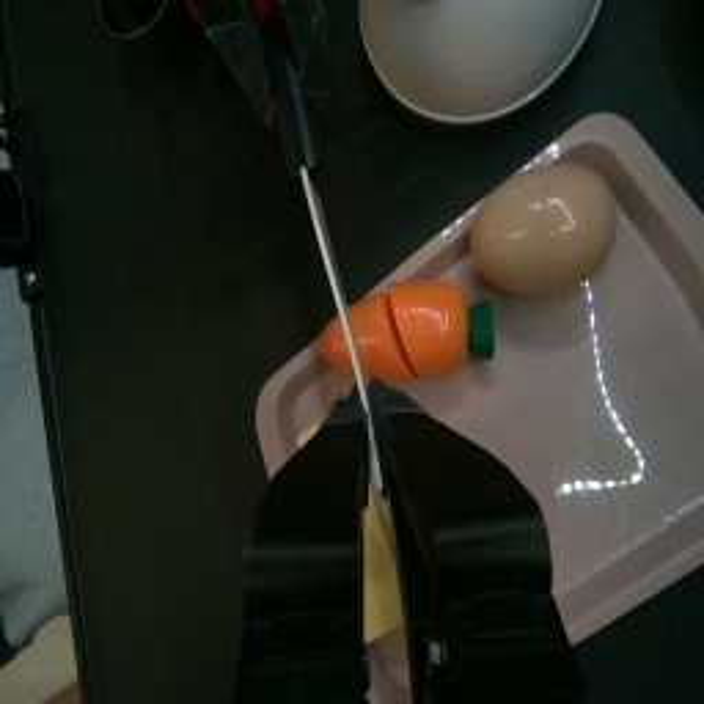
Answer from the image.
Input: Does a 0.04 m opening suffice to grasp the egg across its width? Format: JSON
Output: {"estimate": false}
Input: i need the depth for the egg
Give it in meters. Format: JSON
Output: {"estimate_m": 0.200}
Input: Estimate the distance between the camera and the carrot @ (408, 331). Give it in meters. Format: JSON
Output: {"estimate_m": 0.218}
